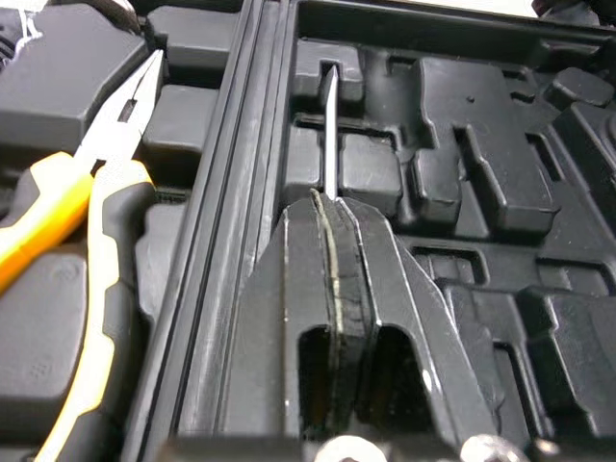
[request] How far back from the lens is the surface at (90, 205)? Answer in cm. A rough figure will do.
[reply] about 11 cm
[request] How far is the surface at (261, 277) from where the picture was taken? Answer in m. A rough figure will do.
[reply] about 0.06 m
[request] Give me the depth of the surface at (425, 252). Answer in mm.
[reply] about 126 mm
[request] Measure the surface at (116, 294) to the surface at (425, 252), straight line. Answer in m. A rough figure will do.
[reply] about 0.09 m
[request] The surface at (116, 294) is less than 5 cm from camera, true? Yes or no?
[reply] no
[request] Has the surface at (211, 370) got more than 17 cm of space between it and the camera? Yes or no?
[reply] no
